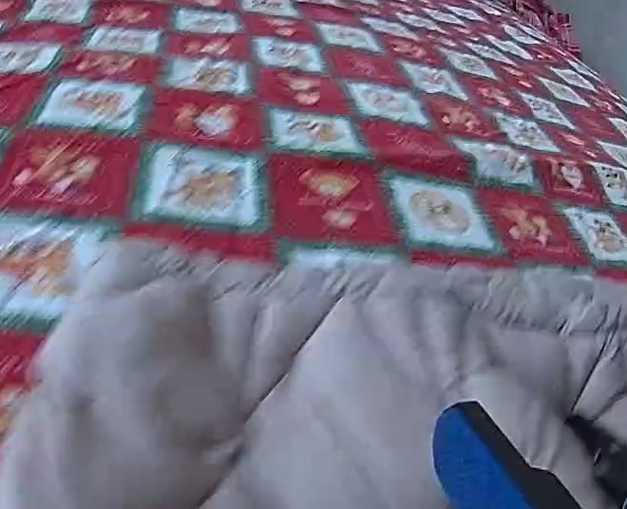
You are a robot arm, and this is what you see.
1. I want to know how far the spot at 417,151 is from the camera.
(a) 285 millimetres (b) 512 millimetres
b
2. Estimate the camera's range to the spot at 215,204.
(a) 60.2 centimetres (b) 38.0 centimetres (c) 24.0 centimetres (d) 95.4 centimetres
b
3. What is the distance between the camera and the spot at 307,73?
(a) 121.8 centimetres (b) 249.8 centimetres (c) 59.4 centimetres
c
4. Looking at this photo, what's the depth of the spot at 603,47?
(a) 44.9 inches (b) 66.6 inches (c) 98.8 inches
b
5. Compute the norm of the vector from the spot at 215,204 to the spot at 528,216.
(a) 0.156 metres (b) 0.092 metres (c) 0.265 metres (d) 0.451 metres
c
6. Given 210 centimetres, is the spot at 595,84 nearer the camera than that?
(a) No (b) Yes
b
